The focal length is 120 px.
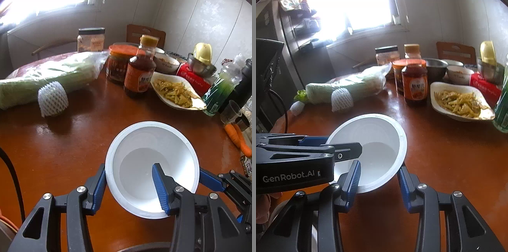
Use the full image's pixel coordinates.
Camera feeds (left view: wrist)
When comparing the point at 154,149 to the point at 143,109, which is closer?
the point at 154,149

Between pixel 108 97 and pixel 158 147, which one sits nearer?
pixel 158 147

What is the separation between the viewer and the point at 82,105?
246 millimetres

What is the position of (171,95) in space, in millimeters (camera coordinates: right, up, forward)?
(121, 83, 299)

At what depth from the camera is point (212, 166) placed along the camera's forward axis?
20.5cm

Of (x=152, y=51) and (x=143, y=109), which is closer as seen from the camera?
(x=152, y=51)

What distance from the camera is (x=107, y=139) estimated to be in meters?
0.21

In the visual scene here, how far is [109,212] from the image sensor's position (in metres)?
0.13

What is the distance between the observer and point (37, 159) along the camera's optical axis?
15.7 cm

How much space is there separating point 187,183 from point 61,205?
5.15 inches

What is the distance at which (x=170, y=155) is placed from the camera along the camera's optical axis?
15.0cm

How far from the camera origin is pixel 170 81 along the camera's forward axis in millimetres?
343

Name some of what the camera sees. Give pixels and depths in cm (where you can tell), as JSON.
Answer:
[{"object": "sauce bottle", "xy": [142, 68], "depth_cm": 22.7}, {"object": "green bottle", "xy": [223, 87], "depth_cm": 23.2}, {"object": "black cable", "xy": [2, 155]}, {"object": "foam-netted fruit", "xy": [52, 99], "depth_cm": 17.8}, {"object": "black flask", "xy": [248, 79]}, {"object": "brown table", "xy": [64, 147], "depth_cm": 18.2}]

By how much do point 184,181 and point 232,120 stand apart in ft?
1.11

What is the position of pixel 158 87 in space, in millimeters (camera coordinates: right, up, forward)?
(86, 106, 306)

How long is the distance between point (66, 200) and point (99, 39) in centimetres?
42.9

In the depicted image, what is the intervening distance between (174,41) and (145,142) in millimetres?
1168

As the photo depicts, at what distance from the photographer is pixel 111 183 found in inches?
3.89
